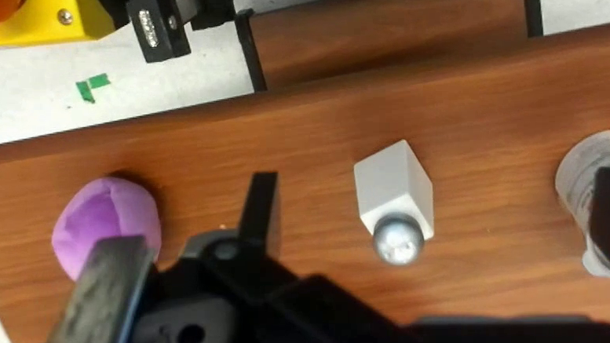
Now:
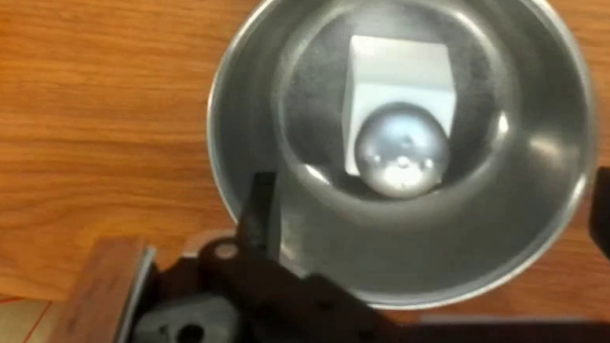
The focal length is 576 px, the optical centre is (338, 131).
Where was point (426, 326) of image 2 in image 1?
on the gripper
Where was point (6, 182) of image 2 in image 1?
out of view
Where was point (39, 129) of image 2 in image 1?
out of view
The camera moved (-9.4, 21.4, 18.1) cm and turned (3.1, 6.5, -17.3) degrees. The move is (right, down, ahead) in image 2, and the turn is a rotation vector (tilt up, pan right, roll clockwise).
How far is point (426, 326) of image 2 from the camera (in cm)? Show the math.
Match in image 1: it moves with the camera, so can't triangulate
Depth by eye ≈ 9.1 cm
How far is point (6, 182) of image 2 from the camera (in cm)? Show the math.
Match in image 1: out of view, so can't triangulate
Depth by eye ≈ 24.8 cm
